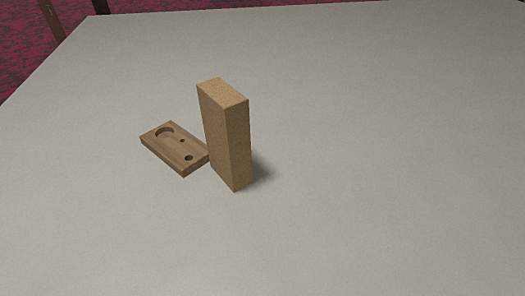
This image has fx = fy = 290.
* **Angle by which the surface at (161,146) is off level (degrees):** 1
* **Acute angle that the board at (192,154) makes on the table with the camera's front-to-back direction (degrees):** 47
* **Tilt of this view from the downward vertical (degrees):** 49
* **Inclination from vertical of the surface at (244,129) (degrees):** 0
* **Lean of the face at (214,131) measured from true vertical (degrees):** 0
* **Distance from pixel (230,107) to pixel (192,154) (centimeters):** 12
